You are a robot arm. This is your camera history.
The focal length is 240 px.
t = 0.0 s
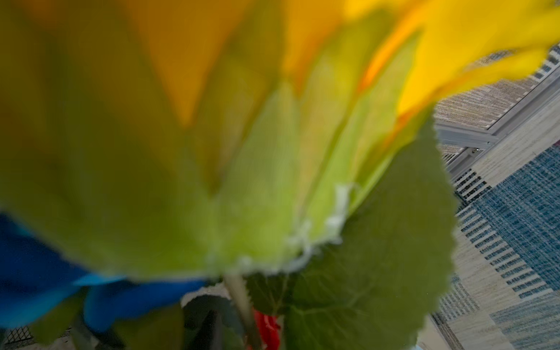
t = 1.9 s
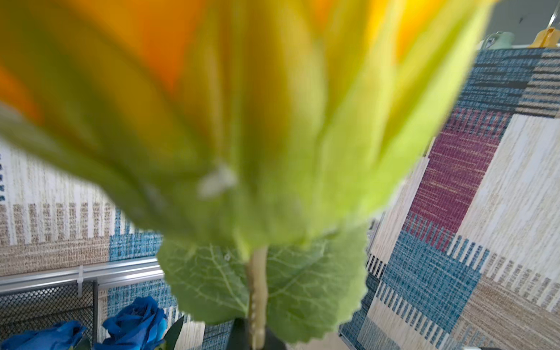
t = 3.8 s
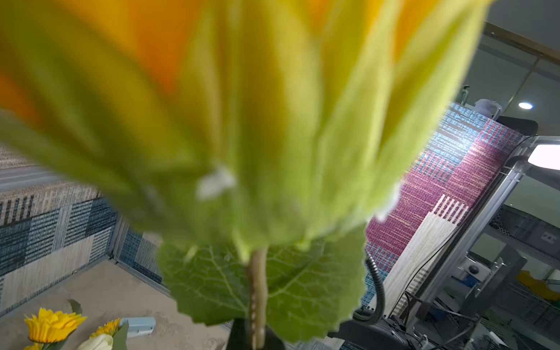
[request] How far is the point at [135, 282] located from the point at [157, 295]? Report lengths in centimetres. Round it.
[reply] 9 cm
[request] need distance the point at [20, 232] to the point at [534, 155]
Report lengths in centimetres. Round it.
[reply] 124 cm
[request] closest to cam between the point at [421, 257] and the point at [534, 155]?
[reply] the point at [534, 155]
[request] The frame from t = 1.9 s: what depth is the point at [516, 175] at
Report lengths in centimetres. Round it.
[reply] 59 cm
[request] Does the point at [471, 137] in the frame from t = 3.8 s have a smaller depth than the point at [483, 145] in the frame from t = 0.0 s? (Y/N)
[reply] N
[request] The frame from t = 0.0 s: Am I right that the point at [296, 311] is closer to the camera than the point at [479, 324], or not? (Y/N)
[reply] Y
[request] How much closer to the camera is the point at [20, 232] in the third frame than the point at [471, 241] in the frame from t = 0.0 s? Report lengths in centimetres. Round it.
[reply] 12 cm
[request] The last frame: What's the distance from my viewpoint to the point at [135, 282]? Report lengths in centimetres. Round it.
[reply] 83 cm
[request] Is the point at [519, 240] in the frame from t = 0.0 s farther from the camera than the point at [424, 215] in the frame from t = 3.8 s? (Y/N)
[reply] N
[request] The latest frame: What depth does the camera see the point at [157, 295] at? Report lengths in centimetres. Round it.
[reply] 82 cm
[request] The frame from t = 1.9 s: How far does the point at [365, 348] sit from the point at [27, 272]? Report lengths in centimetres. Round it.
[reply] 99 cm
